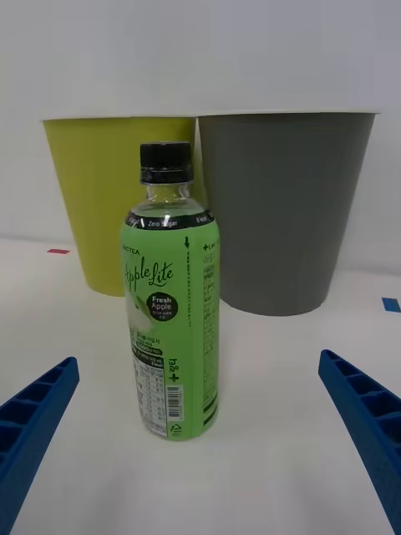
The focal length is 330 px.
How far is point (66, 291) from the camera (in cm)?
47.8
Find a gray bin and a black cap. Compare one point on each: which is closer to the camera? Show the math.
Gray bin: at (281, 205), depth ≈ 33.7 cm
Black cap: at (166, 162), depth ≈ 17.8 cm
Compare the depths: 17.8 < 33.7
Closer to the camera: black cap
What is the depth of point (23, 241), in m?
0.70
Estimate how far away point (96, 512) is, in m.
0.20
